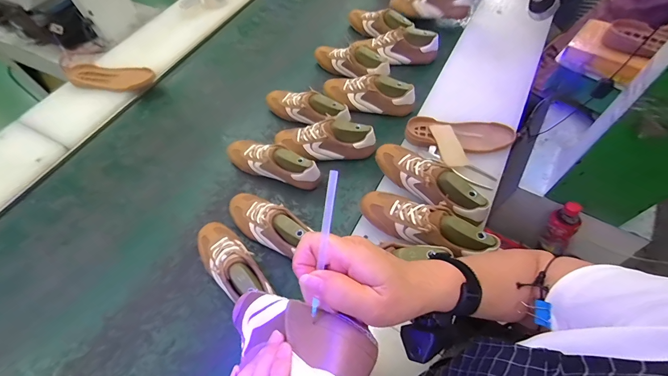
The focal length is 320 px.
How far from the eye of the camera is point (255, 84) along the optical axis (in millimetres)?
1151

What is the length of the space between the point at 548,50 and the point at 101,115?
1.654 m

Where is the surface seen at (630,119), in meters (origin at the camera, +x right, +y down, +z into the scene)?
(0.530, -0.122, 0.564)

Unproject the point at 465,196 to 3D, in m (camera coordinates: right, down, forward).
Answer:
(0.261, 0.017, 0.627)

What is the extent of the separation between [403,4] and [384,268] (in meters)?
1.220

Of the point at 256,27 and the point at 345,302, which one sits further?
the point at 256,27

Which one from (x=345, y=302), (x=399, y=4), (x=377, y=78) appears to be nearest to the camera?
(x=345, y=302)

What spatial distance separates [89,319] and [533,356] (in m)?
0.824

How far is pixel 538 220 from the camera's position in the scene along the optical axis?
0.913m

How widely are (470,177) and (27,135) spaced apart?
1.249 meters

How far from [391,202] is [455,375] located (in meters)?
0.382

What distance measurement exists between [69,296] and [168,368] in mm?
306

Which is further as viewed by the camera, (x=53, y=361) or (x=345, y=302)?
(x=53, y=361)

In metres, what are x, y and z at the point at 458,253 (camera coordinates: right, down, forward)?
(0.236, 0.125, 0.597)

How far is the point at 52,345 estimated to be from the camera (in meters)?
0.659

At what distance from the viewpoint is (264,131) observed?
96.0 cm

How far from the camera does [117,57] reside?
4.016 ft

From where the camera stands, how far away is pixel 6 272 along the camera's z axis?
2.451 ft

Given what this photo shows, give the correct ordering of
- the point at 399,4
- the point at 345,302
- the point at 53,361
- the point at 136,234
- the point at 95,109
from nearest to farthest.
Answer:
1. the point at 345,302
2. the point at 53,361
3. the point at 136,234
4. the point at 95,109
5. the point at 399,4

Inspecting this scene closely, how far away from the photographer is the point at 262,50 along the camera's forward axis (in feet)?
3.989

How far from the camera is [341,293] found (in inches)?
8.97

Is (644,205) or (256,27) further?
(256,27)

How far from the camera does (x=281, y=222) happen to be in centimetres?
66.5
